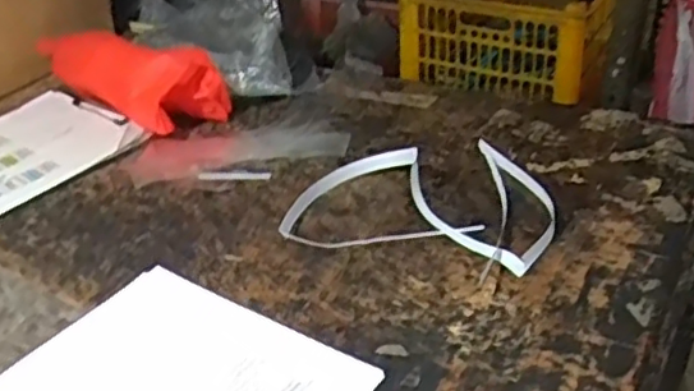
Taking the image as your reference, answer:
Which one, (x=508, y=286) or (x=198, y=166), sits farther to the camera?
(x=198, y=166)

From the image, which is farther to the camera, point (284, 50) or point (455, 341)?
point (284, 50)

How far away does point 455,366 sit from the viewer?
635mm

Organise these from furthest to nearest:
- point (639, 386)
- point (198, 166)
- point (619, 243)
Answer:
point (198, 166) > point (619, 243) > point (639, 386)

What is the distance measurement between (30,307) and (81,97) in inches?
16.74

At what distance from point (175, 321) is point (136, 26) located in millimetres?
782

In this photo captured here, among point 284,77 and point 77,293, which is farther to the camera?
point 284,77

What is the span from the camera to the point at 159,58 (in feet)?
3.260

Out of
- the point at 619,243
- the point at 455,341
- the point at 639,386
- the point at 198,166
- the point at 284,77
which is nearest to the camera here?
the point at 639,386

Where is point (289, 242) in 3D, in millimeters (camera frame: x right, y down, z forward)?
(-57, 47, 787)

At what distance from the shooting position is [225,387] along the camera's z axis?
64.7 cm

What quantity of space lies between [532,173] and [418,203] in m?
0.138

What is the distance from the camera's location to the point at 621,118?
92.0 centimetres

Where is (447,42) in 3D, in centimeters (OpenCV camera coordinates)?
(14.9, -22.5, 112.5)

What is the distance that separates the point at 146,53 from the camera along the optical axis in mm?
1007

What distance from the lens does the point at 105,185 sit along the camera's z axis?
0.926 metres

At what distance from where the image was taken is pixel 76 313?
2.443 ft

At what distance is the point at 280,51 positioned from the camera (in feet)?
3.400

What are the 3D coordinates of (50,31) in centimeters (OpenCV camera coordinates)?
(-41.0, -22.9, 111.1)

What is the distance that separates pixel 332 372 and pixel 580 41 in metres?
0.613

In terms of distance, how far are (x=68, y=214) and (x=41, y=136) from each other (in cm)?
18.9

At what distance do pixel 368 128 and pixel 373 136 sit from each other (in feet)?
0.058

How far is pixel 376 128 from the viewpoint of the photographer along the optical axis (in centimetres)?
98.3
